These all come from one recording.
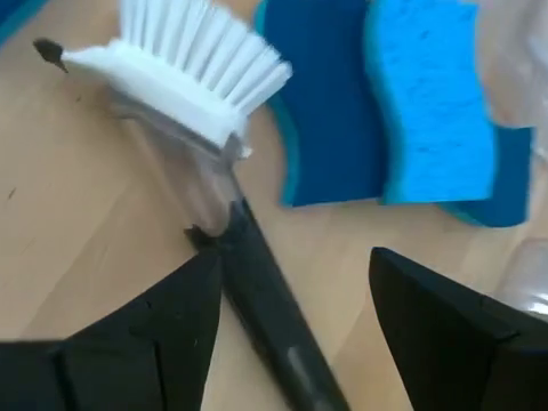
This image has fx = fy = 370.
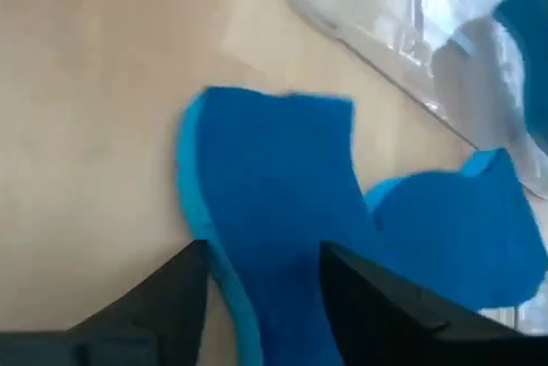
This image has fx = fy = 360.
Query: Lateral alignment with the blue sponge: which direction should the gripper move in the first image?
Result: right
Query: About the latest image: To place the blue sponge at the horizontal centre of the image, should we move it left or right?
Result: left
